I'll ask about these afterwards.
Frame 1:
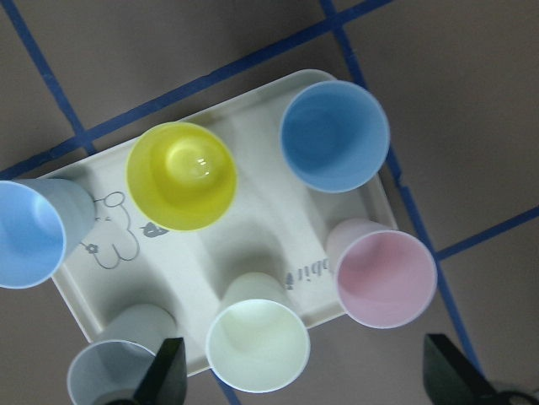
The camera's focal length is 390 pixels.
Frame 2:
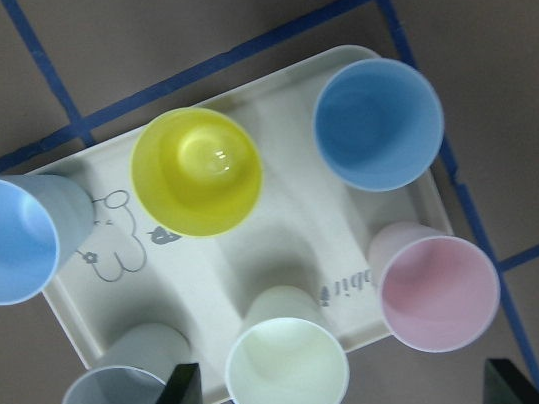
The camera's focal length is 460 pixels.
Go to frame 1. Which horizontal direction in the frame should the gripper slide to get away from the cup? Right
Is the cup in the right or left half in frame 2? Left
